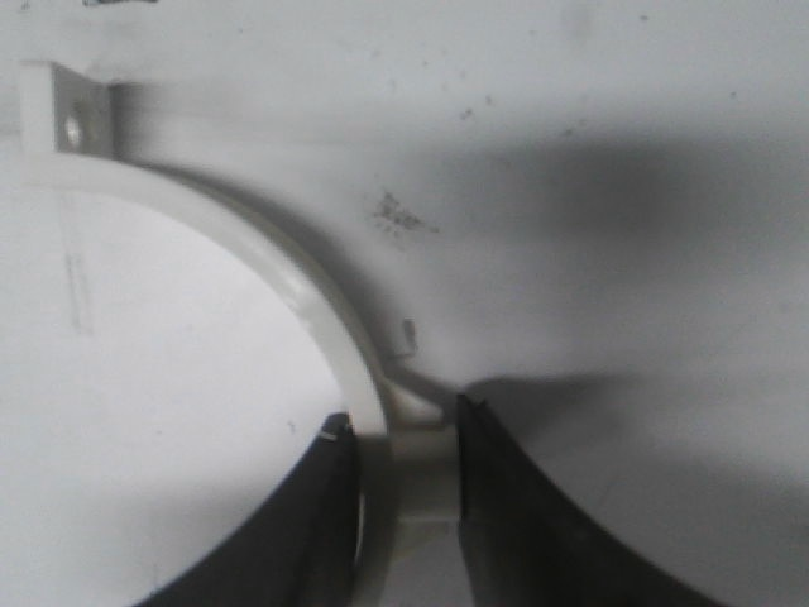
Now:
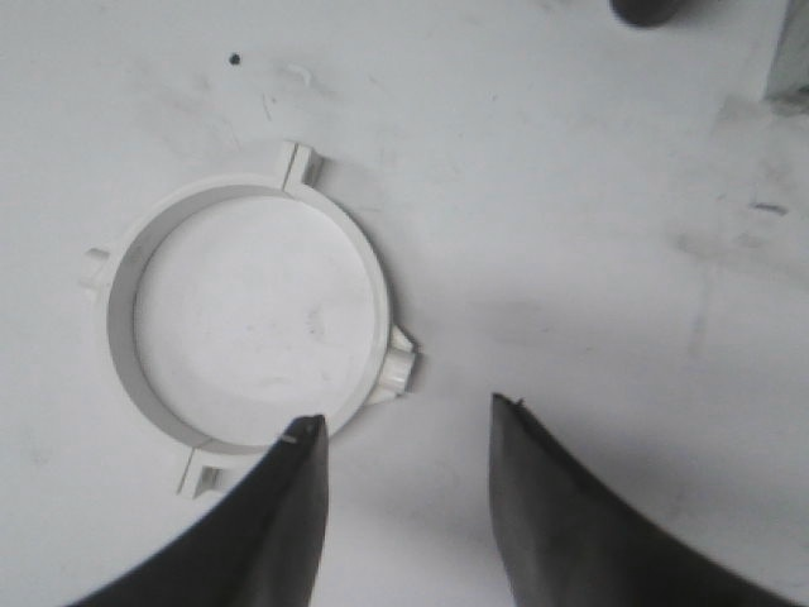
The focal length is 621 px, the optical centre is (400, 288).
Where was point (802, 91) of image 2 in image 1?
out of view
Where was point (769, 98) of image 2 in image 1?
out of view
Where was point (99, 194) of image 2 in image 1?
out of view
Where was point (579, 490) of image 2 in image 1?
on the gripper
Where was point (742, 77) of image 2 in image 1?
out of view
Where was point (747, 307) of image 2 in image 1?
[149, 211]
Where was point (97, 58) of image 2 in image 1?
out of view
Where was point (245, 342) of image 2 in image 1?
out of view
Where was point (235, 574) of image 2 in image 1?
on the gripper
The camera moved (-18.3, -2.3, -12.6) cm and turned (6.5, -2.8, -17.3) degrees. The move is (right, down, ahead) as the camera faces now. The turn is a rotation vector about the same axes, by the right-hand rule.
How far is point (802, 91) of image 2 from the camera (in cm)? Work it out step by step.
In image 1: out of view, so can't triangulate
Depth ≈ 24.0 cm
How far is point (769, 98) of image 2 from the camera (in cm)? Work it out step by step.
In image 1: out of view, so can't triangulate
Depth ≈ 25.6 cm
